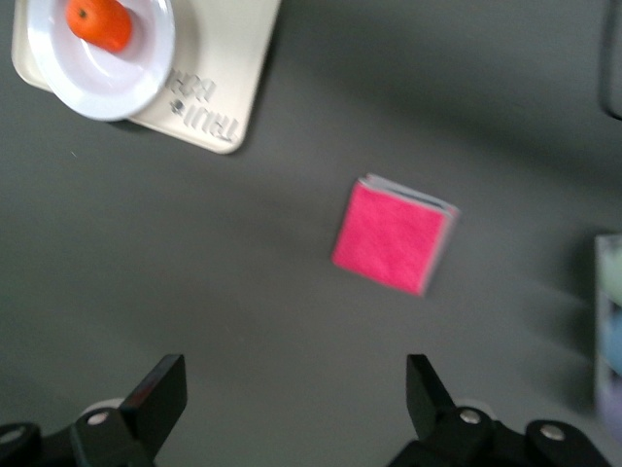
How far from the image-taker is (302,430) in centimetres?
57.0

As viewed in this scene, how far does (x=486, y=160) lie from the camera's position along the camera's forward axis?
0.441 m

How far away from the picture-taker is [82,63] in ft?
1.775

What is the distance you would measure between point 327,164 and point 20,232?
0.532 meters

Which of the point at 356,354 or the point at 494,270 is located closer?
the point at 494,270

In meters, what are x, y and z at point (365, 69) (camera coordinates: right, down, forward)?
(0.063, -0.200, 0.452)

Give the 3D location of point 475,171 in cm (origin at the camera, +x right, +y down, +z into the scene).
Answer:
(19.3, -7.5, 44.6)

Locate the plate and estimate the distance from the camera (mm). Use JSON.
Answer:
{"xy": [118, 83], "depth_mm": 532}

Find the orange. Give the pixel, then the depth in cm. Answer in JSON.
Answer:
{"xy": [98, 24], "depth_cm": 46.3}

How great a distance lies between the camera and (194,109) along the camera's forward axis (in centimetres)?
51.1

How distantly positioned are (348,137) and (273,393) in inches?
15.35

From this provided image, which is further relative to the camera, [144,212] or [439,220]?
[144,212]

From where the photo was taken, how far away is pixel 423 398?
0.407 ft

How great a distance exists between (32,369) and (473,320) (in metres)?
0.753

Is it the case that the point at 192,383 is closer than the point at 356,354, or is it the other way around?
the point at 356,354

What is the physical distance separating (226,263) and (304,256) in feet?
0.387

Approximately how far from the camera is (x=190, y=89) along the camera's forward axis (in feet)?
1.667

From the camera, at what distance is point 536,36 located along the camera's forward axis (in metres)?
0.406

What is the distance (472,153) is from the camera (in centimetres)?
44.3
